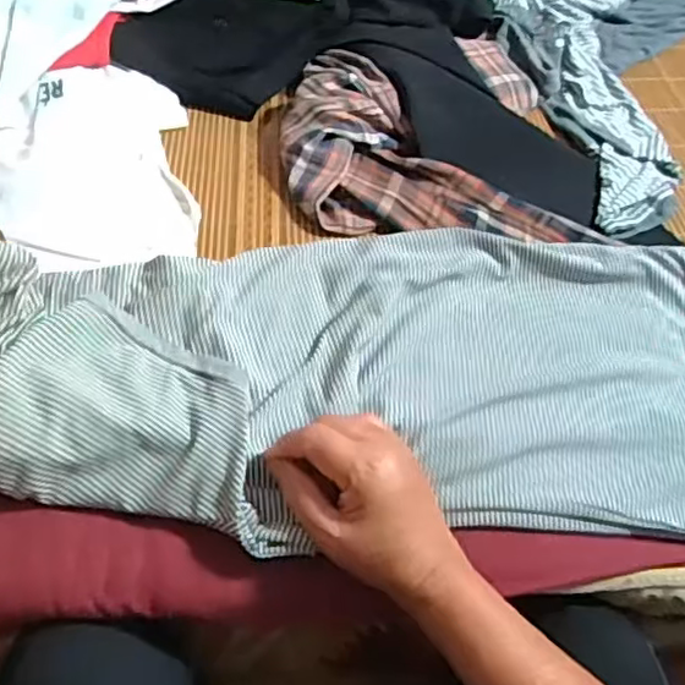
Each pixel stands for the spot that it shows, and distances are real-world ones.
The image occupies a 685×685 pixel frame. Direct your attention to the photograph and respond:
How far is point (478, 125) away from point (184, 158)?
1.037 feet

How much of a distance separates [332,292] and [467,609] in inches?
10.30

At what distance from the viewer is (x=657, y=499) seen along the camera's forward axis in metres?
0.548

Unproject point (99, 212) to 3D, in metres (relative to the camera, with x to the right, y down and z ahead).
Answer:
(-0.210, -0.113, 0.608)

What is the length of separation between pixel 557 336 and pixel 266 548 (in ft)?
0.986

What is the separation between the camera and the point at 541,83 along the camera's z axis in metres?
0.820

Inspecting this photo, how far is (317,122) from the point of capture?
679 millimetres

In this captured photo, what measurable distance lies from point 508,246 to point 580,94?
293 millimetres

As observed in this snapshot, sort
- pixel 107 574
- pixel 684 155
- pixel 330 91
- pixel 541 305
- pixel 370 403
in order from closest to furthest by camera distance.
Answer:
pixel 107 574
pixel 370 403
pixel 541 305
pixel 330 91
pixel 684 155

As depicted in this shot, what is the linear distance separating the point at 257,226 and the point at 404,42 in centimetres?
31.3

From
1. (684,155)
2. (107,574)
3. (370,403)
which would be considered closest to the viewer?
(107,574)

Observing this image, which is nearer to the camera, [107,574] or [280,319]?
[107,574]

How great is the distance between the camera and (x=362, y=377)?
1.862 feet

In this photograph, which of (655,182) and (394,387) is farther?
(655,182)

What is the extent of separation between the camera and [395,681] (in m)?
0.619

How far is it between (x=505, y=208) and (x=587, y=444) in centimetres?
24.7

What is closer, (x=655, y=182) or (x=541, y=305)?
(x=541, y=305)

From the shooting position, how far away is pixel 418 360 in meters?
0.588

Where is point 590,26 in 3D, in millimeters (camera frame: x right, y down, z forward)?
(333, -424, 929)

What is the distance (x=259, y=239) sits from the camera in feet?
2.122

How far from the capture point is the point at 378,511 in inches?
18.41

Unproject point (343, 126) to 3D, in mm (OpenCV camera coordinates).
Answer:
(1, -211, 681)

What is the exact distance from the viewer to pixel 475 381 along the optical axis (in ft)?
1.948
